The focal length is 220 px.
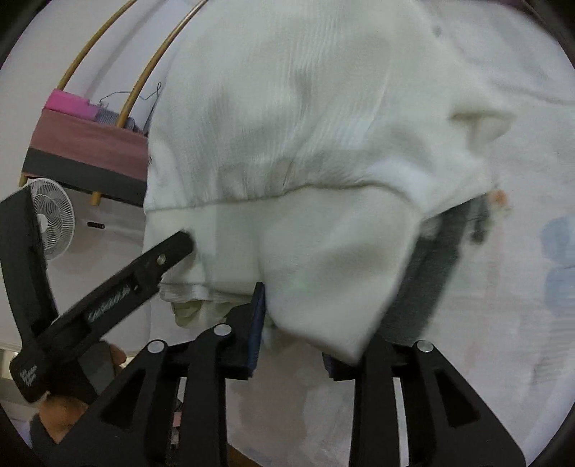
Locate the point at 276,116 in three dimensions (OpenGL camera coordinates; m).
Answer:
(-0.006, 0.056, -0.094)

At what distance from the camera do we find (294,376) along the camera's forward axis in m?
0.223

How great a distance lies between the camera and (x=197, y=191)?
0.447ft

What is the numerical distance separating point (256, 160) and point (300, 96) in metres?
0.039

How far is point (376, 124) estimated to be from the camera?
0.081 meters

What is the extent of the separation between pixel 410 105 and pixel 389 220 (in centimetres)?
5.1

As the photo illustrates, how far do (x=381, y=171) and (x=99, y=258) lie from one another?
1.531 meters

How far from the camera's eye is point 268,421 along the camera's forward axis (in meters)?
0.230

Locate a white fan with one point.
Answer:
(50, 219)

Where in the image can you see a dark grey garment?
(438, 259)

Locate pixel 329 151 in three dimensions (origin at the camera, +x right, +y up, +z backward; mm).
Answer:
(18, 35, -89)

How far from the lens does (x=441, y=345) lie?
145mm

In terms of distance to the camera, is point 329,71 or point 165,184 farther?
point 165,184

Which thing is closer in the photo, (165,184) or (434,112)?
(434,112)

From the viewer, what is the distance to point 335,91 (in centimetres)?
8.2

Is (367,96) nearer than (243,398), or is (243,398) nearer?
(367,96)

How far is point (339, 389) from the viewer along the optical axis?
7.57 inches

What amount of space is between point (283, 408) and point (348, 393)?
0.096 m

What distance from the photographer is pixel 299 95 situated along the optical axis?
88 mm
